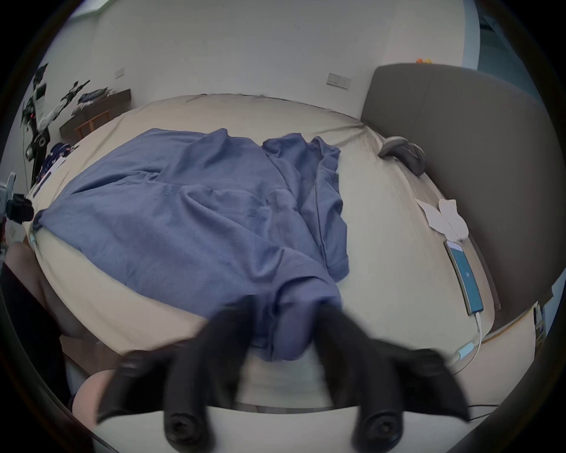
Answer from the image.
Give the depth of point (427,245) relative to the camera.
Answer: Roughly 21.5 cm.
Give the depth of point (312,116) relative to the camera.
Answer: Roughly 67.1 cm.
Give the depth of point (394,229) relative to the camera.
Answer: Roughly 22.4 cm.
